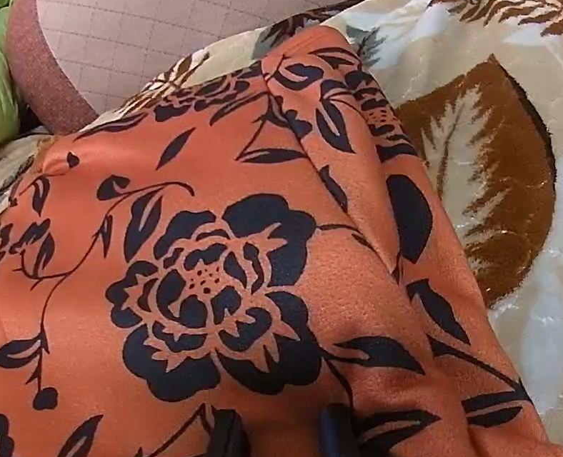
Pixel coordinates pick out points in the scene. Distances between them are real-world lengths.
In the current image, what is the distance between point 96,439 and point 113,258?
71mm

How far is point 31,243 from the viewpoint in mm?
195

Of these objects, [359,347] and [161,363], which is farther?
[161,363]

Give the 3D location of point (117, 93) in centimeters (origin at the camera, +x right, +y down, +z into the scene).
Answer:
(-17.9, -15.6, 45.0)

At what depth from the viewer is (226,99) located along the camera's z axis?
0.191 meters

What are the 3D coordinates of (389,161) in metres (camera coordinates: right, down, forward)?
(0.037, -0.024, 0.148)

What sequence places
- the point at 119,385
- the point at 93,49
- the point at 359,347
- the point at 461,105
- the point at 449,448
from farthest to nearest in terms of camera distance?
the point at 93,49
the point at 461,105
the point at 119,385
the point at 359,347
the point at 449,448

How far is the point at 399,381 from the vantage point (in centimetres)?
9.8

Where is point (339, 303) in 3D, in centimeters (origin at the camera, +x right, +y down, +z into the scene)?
(1.5, 1.9, 11.3)

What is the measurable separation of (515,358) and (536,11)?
25.6 centimetres

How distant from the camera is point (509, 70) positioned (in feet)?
0.716

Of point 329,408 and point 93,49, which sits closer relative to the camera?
point 329,408

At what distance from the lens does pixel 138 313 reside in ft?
0.464

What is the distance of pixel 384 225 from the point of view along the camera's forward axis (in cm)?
12.3

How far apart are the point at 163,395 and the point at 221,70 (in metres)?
0.298

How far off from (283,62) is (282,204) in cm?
8.8

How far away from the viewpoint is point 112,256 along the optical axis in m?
0.162

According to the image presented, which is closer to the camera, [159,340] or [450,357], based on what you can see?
[450,357]

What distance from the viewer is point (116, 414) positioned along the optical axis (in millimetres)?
120

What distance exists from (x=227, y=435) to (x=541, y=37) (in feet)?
0.918

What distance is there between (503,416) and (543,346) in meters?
0.051

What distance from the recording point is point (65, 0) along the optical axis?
398 mm

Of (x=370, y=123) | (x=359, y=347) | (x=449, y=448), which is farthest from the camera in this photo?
(x=370, y=123)
